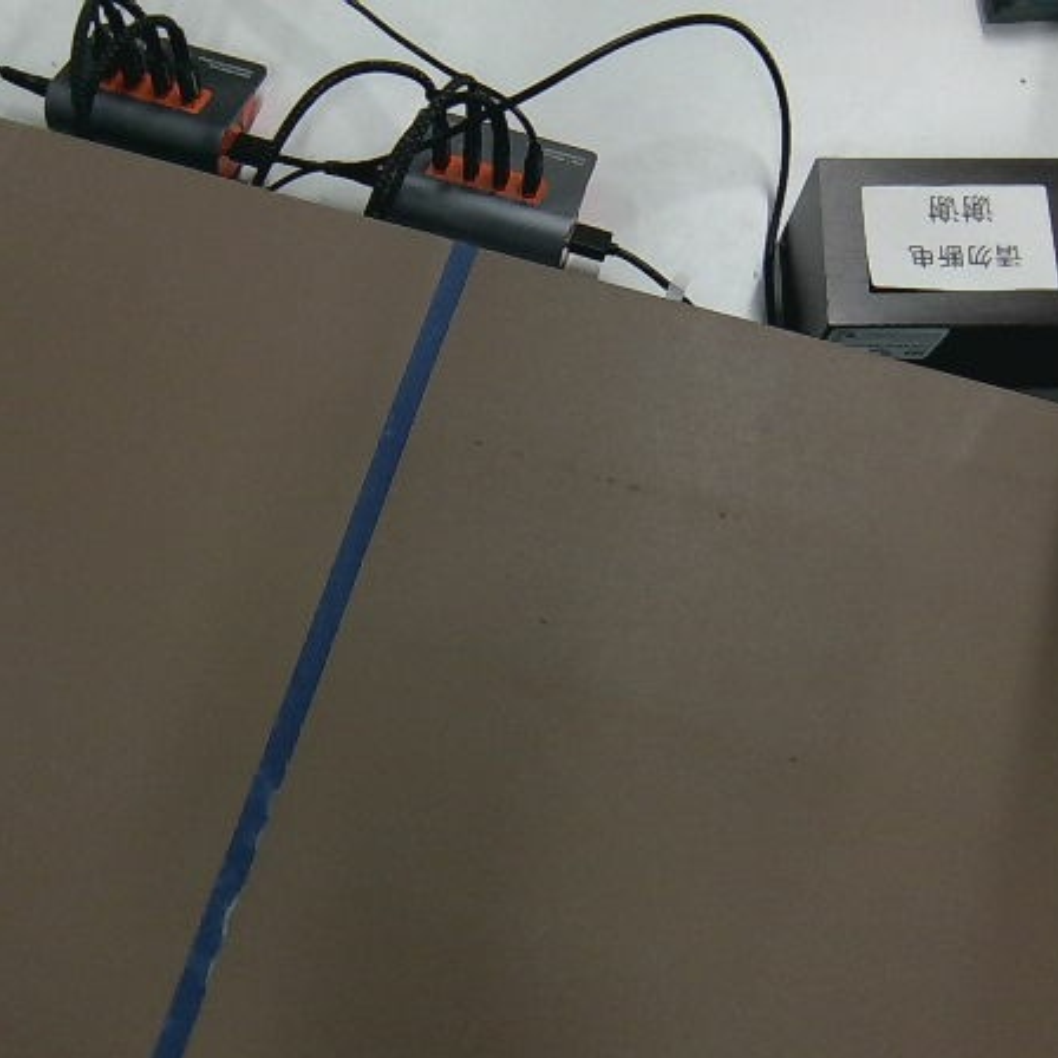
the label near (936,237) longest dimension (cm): 7.9
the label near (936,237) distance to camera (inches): 18.5
